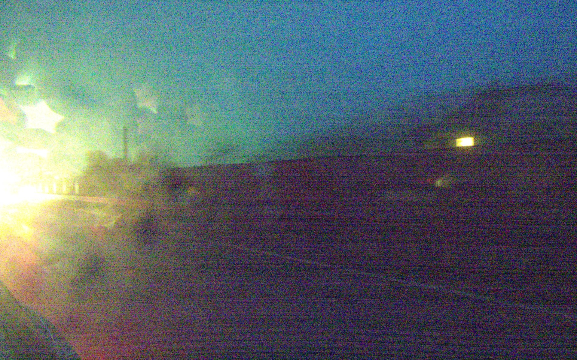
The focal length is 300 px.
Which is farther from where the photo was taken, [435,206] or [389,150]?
[389,150]

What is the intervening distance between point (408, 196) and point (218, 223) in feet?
21.4

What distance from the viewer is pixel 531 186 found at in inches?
204

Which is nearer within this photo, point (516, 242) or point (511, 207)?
point (516, 242)

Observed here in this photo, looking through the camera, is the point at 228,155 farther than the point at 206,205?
Yes

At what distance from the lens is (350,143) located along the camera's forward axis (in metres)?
36.6

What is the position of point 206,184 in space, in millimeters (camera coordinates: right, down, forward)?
(-2998, 193, 11647)

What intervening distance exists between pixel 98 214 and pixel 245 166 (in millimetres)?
11356

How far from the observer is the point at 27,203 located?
63.7 ft

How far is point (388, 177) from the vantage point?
22.6 ft

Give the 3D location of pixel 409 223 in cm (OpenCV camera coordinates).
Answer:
(230, 80, 551)

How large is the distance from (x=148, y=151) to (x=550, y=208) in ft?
48.3

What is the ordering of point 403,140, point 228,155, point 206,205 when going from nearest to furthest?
point 206,205, point 228,155, point 403,140

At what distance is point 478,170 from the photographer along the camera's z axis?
5709mm

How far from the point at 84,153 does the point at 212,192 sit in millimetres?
13074

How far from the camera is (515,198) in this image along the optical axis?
5.35 meters

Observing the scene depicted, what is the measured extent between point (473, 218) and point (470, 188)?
56cm

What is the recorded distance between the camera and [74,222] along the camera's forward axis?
12377mm

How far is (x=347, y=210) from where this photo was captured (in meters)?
7.58

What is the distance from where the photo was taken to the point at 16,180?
5511 centimetres

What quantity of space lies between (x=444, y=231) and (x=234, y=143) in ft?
24.1

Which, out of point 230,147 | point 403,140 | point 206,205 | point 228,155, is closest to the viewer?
point 206,205

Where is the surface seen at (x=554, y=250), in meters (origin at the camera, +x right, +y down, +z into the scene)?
(3.90, 1.00, 4.33)
